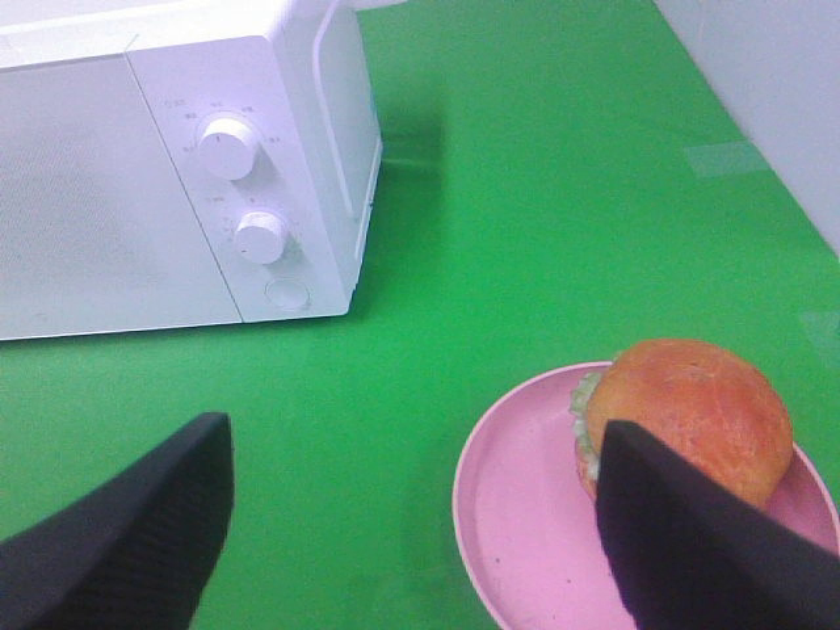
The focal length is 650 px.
[request] If the camera photo were rotated 360 degrees, which side of the round button at x=229, y=143 would the burger appear on: right or left?
[reply] Right
[request] Which sideways error, left or right from the camera's view, does the gripper have when the round button at x=229, y=143 is the reference?
[reply] Right
[request] If the gripper was sweeping rightward in the camera view to line up with the burger and stopped now, which describes its error, stopped short or overshot?
[reply] Stopped short
